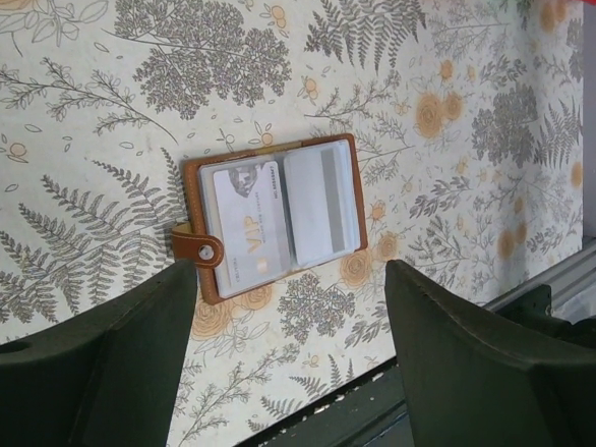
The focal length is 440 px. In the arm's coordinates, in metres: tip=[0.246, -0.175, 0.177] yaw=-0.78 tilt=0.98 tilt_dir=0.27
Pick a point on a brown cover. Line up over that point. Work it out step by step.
Brown cover: pixel (190, 237)
Going straight down, the gripper lands at: (140, 221)
Gap right in the picture ~ 0.024 m
Gap up in the picture ~ -0.010 m
Picture right, in the arm's axes = (cos(yaw), sin(yaw)) = (cos(-0.78), sin(-0.78)) = (0.711, -0.703)
Picture up, in the arm's axes = (-sin(yaw), cos(yaw)) = (0.703, 0.711)
Move = gap right * picture right + gap up * picture up = 0.024 * (0.711, -0.703) + (-0.010) * (0.703, 0.711) = (0.010, -0.024) m
Goal = tip + move = (0.246, -0.175) + (0.010, -0.024) = (0.256, -0.199) m
Distance to move = sqrt(0.010**2 + (-0.024)**2) = 0.026 m
Lined up already (within 0.02 m)? 0.026 >= 0.02, so no
